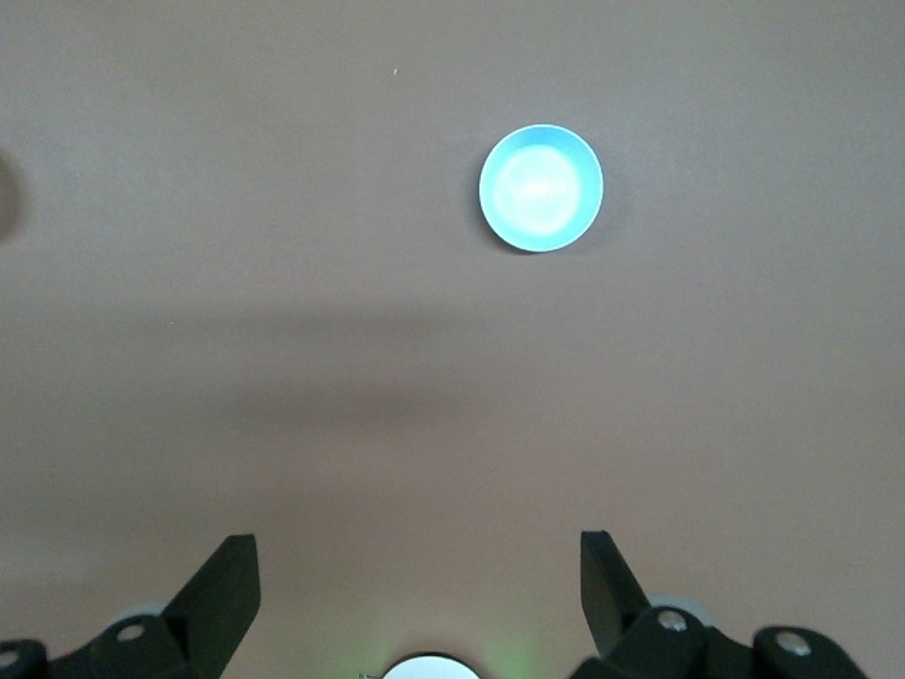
Input: Estimate the blue bowl near <542, 176>'s real width, not how big it looks in the image. I need it in meters.
Output: about 0.123 meters
Input: Guess how far the blue bowl near <542, 176> is from the lens. I need it in meters.
Output: about 0.564 meters
